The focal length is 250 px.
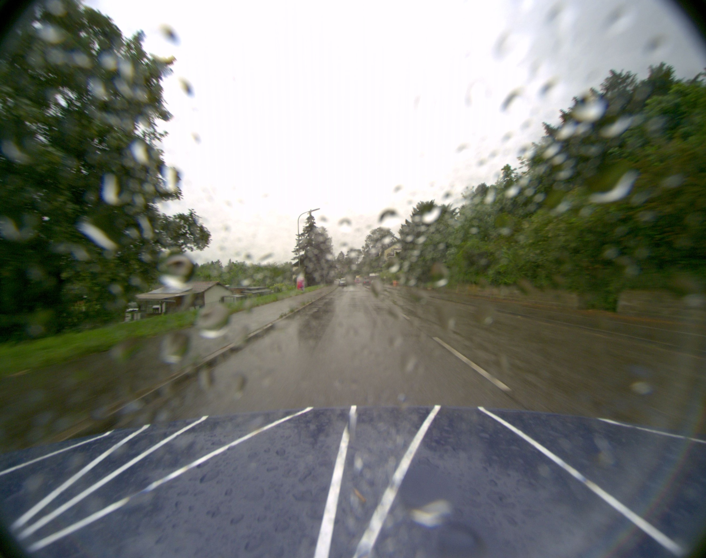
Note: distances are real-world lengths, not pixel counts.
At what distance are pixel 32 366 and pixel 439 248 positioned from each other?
33897mm

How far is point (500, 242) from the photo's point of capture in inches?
610

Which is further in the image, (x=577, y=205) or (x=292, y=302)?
(x=292, y=302)

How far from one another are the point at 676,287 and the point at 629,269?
1655 mm

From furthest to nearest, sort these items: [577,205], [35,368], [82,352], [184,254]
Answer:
[184,254] > [577,205] > [82,352] > [35,368]

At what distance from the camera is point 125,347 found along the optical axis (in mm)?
5540

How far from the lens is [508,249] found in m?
16.0

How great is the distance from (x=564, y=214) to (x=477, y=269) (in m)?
8.46

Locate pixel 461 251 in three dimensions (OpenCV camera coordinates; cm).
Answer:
(894, -249, 2065)

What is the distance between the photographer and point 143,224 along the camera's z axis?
8469 mm

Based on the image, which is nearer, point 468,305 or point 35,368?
point 35,368

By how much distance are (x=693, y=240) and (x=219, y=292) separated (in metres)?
28.8

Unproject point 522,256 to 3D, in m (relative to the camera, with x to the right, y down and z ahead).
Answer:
(8.63, -1.28, 12.73)

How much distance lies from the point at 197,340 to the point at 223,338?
1.99ft

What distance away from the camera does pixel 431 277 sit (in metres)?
34.4

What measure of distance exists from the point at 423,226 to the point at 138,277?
36.3 metres

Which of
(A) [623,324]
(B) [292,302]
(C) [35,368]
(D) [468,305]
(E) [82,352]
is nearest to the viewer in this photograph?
(C) [35,368]

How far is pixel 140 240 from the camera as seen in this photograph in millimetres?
9342

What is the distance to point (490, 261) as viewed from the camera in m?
18.2

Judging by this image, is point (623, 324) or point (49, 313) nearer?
point (623, 324)

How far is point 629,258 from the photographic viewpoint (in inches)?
325

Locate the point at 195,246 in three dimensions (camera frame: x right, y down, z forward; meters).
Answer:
(-8.23, -1.85, 12.85)

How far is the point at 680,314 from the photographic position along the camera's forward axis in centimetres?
708
